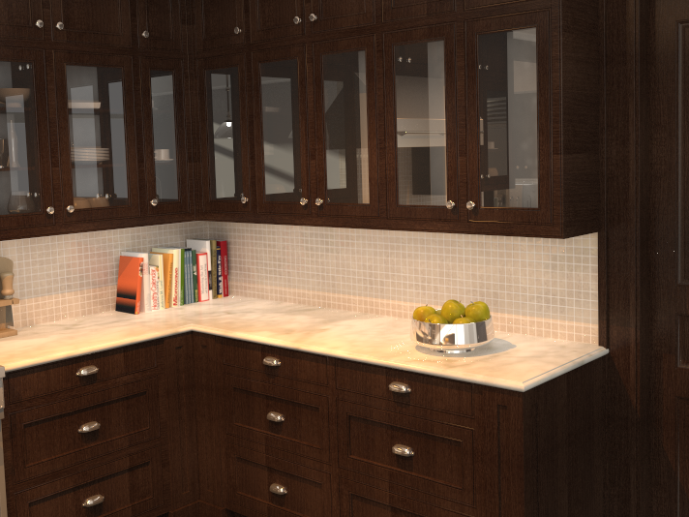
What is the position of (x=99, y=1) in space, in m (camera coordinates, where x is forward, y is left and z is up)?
(3.76, 1.09, 1.14)

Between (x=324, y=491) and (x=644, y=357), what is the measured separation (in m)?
1.33

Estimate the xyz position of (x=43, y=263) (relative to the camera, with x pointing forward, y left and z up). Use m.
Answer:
(3.97, 1.39, -0.02)

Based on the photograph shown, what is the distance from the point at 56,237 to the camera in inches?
158

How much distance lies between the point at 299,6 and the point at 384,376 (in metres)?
1.62

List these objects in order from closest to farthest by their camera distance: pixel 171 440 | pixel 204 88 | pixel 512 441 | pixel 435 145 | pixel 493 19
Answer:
1. pixel 512 441
2. pixel 493 19
3. pixel 435 145
4. pixel 171 440
5. pixel 204 88

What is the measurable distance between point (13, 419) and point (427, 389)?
1.57 meters

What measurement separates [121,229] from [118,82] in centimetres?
77

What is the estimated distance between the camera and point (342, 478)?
3.35 metres

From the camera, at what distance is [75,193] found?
374cm

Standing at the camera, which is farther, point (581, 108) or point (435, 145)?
point (435, 145)

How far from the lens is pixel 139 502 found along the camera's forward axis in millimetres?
3729

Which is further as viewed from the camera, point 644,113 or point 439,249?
point 439,249

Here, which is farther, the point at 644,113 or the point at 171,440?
the point at 171,440

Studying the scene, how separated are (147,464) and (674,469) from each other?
215cm

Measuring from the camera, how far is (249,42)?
3.86m

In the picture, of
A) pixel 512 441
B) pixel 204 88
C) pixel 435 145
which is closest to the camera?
pixel 512 441

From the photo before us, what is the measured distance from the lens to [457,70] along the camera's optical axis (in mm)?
3138

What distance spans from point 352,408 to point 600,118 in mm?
1416

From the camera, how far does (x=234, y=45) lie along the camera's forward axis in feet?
12.9

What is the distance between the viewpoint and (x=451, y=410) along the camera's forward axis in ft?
9.71

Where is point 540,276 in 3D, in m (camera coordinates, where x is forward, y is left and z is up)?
(3.34, -0.77, -0.07)

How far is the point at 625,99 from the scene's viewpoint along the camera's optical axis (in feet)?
9.92
